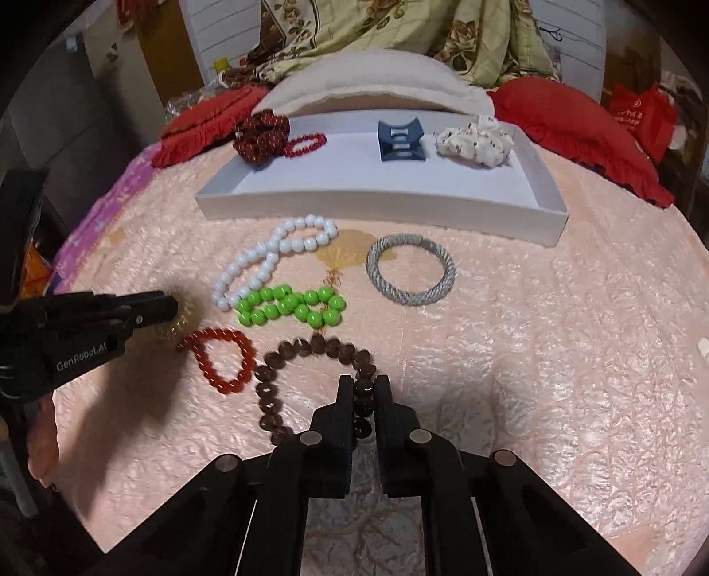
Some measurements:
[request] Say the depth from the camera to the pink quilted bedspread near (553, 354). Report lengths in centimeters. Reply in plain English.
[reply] The estimated depth of the pink quilted bedspread near (553, 354) from the camera is 12.8 centimeters.
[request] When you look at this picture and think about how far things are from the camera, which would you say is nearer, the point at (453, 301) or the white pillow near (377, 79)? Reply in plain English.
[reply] Checking the point at (453, 301) against the white pillow near (377, 79), the one with less depth is the point at (453, 301).
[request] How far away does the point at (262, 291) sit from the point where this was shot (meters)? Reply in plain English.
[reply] The distance from the camera to the point at (262, 291) is 0.173 meters.
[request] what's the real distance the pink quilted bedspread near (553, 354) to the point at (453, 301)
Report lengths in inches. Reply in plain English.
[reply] As the crow flies, the pink quilted bedspread near (553, 354) to the point at (453, 301) is 2.8 inches.
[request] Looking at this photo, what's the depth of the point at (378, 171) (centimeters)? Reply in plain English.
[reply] In camera coordinates, the point at (378, 171) has a depth of 24.6 centimeters.
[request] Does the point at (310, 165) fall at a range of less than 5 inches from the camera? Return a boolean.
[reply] False
